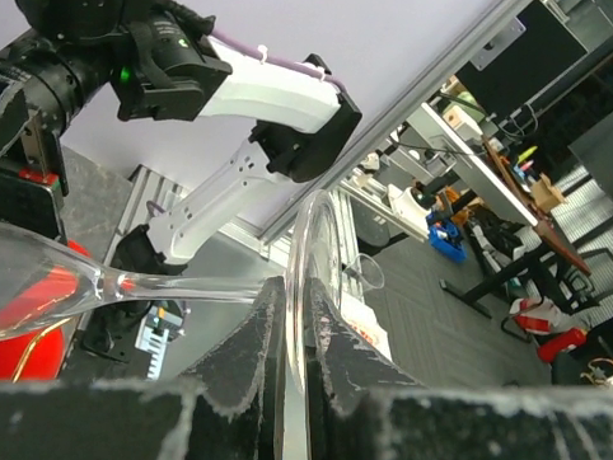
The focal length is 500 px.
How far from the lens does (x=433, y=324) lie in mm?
2941

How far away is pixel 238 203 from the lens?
0.621 metres

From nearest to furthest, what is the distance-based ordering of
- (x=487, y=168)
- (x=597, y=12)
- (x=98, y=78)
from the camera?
(x=98, y=78) → (x=487, y=168) → (x=597, y=12)

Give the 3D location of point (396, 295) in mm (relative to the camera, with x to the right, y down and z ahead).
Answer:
(509, 371, 2854)

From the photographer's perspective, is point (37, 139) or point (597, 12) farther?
point (597, 12)

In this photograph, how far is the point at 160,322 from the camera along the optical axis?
0.765 metres

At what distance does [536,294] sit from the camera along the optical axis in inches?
152.44

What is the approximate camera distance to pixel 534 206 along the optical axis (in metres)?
3.335

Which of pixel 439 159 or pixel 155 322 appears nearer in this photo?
pixel 155 322

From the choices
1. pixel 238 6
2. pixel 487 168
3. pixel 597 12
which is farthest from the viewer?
pixel 597 12

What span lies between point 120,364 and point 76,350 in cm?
6.0

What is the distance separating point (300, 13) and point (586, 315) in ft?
12.088

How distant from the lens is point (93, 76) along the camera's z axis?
0.319 metres

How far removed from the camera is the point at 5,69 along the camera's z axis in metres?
0.273

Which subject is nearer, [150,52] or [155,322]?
[150,52]

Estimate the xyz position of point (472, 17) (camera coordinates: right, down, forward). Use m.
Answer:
(0.267, -0.343, 0.782)

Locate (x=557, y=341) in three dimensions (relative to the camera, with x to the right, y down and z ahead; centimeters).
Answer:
(186.2, 82.4, 371.5)

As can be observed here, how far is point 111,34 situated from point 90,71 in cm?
2.9

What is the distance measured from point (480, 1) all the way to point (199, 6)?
44.2 cm

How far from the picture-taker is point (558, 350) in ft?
12.122

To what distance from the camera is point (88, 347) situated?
0.658 meters

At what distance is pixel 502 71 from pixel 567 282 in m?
3.251

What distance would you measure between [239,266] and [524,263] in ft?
10.035
